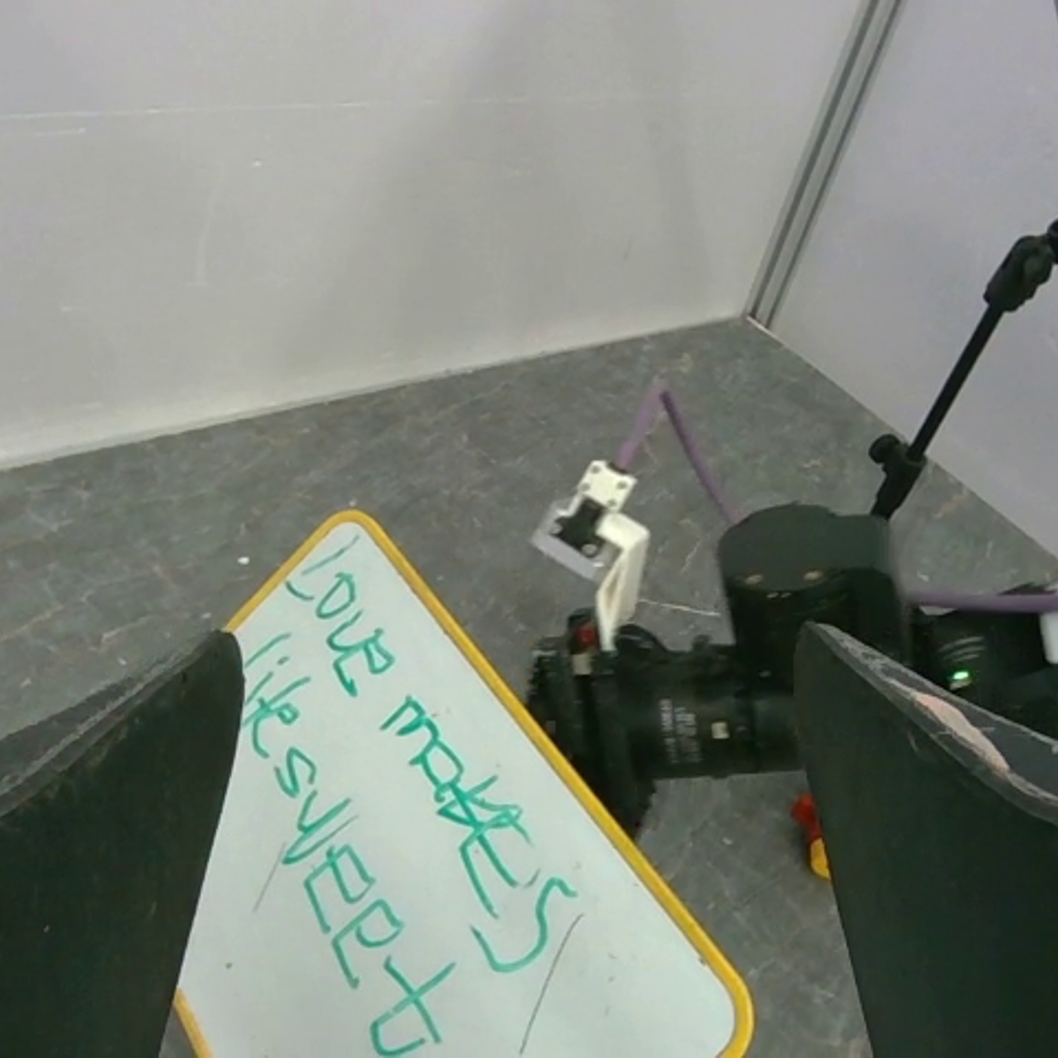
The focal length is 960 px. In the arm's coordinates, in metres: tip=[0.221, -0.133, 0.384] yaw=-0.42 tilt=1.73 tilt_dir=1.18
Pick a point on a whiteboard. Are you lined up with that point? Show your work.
Whiteboard: pixel (444, 915)
Where the gripper would land if lowered vertically: below the image
Error right in the image ≈ 0.011 m
Error up in the image ≈ 0.087 m
Image right, in the arm's axes = (cos(yaw), sin(yaw)) = (cos(-0.42), sin(-0.42)) = (0.913, -0.408)
Image up, in the arm's axes = (-sin(yaw), cos(yaw)) = (0.408, 0.913)
Move = error right × image right + error up × image up = 0.011 × (0.913, -0.408) + 0.087 × (0.408, 0.913) = (0.046, 0.075) m
New position = tip + move = (0.221, -0.133) + (0.046, 0.075) = (0.267, -0.058) m
Distance to move = √(0.046² + 0.075²) = 0.088 m
Lined up (within 0.02 m)? 0.088 ≥ 0.02, so no
